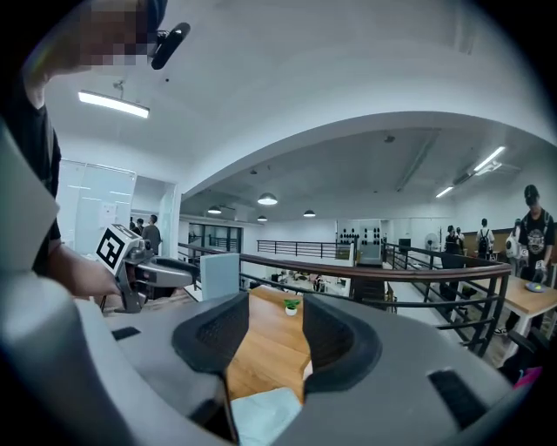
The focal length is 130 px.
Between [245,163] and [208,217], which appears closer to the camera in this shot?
[245,163]

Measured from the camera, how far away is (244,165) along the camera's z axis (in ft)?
5.153

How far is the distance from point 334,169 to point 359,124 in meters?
3.269

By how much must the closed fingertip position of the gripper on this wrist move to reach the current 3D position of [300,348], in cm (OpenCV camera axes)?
(9.2, 42.2, 30.1)

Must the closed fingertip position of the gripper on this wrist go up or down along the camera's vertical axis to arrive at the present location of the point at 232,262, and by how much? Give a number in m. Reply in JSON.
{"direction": "down", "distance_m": 0.161}

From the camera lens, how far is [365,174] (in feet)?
12.296

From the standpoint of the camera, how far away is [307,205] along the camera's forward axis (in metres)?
6.248

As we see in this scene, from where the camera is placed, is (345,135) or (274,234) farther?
(274,234)

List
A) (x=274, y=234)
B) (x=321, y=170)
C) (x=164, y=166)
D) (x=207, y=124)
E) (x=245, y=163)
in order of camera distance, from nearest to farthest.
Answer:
(x=245, y=163) → (x=207, y=124) → (x=164, y=166) → (x=321, y=170) → (x=274, y=234)

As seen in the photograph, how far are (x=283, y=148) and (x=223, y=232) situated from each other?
569.6 cm

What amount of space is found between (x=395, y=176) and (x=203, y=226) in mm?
7936

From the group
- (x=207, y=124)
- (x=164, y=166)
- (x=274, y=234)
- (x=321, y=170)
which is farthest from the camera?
(x=274, y=234)

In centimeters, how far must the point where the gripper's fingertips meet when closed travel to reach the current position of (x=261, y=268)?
605.7

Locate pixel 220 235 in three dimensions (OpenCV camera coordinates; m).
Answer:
(-2.846, 0.369, 6.047)

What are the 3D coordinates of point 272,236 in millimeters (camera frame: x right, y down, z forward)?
(-362, 485, 7418)

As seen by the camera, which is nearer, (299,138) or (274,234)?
(299,138)

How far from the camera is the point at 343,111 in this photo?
808mm

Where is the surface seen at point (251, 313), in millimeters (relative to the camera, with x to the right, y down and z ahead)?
(-154, 481, 657)

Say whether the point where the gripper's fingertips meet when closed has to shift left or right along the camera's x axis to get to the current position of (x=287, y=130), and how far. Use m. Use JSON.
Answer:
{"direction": "right", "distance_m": 0.089}

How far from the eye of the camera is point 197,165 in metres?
2.307

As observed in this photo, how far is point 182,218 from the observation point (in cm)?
447.2

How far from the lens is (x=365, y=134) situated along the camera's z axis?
216.1cm

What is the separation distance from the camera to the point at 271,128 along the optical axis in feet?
4.012

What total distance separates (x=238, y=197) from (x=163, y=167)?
405.8cm

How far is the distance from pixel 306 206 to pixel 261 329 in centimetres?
612.0

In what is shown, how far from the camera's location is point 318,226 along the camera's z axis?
249.77 inches

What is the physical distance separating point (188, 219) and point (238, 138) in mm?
4510
